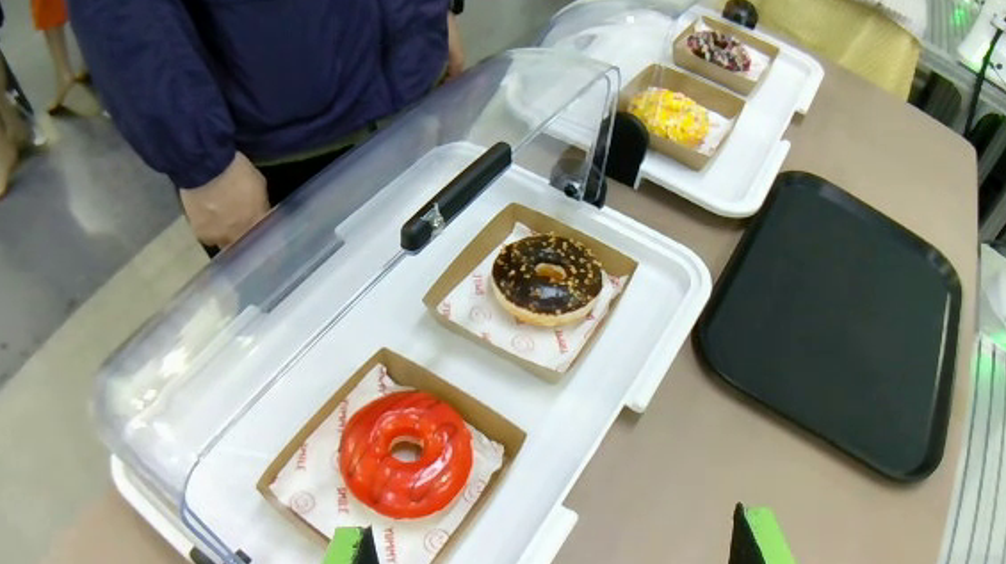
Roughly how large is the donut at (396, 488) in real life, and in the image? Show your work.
Physical size: about 8.9 cm
Edge pixels: (339, 454), (470, 454)
Apparent size = 470 - 339 = 131 px
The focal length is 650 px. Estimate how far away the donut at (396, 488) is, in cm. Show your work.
Depth = focal length * physical size / apparent size = 650 * 8.9 / 131 = 44.2 cm
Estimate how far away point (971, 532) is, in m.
0.576
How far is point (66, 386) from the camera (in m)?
1.399
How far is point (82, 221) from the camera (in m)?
1.714
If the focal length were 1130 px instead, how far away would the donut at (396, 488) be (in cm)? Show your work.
Depth = focal length * physical size / apparent size = 1130 * 8.9 / 131 = 76.8 cm
